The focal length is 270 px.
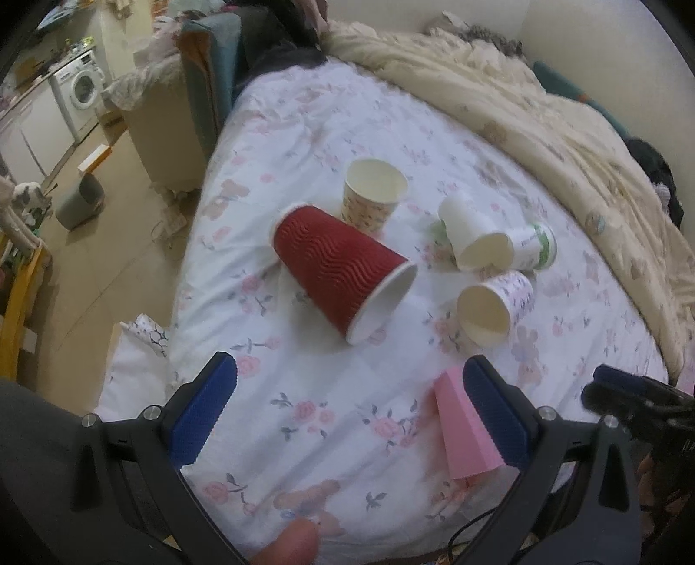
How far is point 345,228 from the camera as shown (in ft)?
0.75

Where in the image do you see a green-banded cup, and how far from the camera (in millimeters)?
(537, 246), 275 millimeters

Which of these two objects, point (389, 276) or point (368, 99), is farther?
point (368, 99)

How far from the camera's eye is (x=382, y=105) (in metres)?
0.48

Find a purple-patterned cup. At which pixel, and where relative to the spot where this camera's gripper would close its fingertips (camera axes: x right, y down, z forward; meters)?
[495, 304], offset (0.138, -0.011, 0.094)

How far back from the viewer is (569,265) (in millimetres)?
337

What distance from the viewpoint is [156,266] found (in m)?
0.76

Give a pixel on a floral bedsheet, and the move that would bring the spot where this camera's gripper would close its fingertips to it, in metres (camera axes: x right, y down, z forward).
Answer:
[304,417], offset (-0.036, 0.078, 0.065)

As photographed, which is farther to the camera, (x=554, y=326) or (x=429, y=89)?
(x=429, y=89)

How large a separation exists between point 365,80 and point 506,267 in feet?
1.96

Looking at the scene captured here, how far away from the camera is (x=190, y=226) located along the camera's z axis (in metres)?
0.84

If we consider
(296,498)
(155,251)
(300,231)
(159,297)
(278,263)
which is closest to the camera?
(296,498)

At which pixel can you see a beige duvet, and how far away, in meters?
[543,113], 0.577 meters

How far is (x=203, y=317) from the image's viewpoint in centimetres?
21.3

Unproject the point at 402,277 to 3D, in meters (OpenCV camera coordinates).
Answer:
(0.047, -0.002, 0.236)

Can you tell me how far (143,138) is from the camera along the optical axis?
0.57 m

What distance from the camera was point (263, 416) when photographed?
0.18 m

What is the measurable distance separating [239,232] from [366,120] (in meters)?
0.34

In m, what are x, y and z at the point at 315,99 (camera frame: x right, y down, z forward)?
(-0.069, -0.362, 0.450)

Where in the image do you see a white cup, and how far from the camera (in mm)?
(474,235), 263 mm

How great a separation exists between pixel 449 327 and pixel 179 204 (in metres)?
1.05

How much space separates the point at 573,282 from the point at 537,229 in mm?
142

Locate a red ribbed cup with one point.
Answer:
[339,265]
